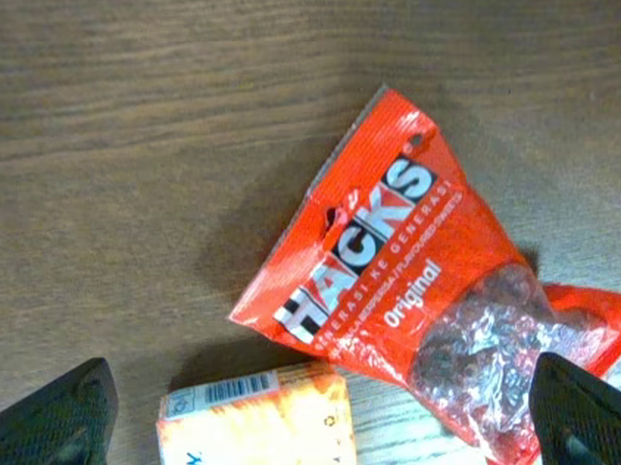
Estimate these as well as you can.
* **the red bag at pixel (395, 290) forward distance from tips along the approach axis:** 0.083 meters
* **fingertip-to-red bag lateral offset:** 0.028 meters to the right
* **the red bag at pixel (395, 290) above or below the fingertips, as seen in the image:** above
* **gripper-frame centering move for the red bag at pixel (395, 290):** 0.028 meters to the right, then 0.037 meters down
